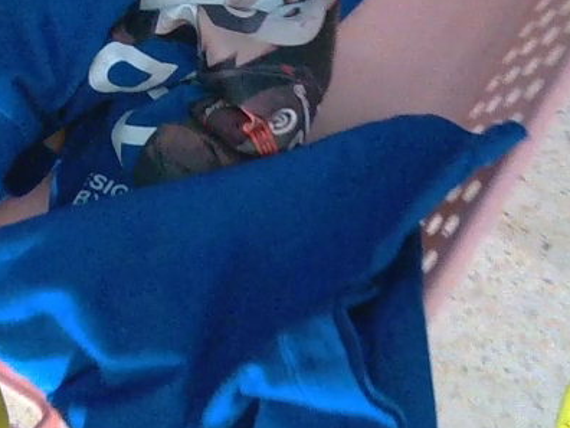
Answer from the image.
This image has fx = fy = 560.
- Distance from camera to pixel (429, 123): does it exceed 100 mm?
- Yes.
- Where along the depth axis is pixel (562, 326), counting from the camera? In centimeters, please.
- 27.5 cm.
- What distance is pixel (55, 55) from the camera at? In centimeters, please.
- 19.2 cm.
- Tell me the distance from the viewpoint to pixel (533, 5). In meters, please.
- 0.260 m.
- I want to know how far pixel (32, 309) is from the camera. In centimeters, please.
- 17.3 cm.
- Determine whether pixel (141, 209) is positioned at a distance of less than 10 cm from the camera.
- No.
